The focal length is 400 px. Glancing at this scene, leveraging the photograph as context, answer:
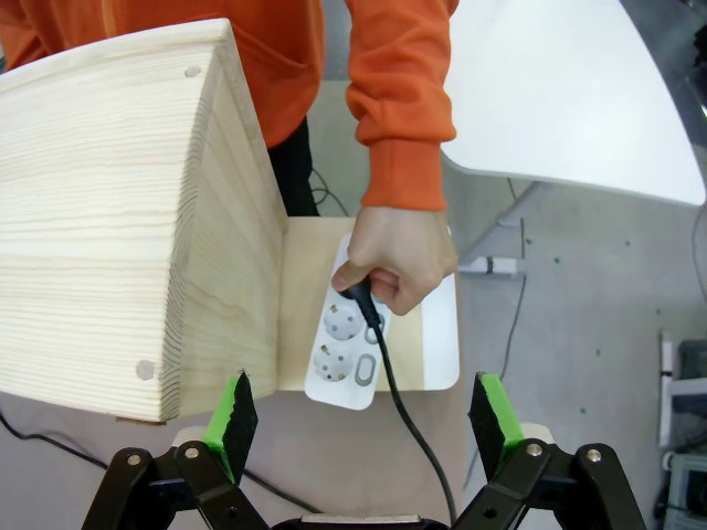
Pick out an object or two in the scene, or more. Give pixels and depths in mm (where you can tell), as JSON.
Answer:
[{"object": "cable", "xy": [411, 424]}, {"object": "power strip", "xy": [351, 343], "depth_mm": 389}]

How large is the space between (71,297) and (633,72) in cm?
100.1

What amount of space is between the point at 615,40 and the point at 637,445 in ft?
4.977

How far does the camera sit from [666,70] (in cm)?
182.8

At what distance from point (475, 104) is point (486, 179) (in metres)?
1.023

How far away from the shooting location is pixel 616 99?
24.27 inches

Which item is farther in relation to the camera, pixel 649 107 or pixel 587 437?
pixel 587 437

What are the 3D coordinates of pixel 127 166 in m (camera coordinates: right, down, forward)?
(-0.102, -0.049, 0.156)

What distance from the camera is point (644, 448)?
126.6 cm

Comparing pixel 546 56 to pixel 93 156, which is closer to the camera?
pixel 93 156

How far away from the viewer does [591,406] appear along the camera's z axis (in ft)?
4.313

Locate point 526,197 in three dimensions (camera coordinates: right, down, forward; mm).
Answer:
(394, -177, 845)

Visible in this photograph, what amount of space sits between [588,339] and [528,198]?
2.855 feet

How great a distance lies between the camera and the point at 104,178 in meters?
0.154

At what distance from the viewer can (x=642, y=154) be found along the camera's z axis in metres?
0.588

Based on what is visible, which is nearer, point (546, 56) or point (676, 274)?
point (546, 56)

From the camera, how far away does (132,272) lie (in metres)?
0.144

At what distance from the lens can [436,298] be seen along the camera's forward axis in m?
0.441
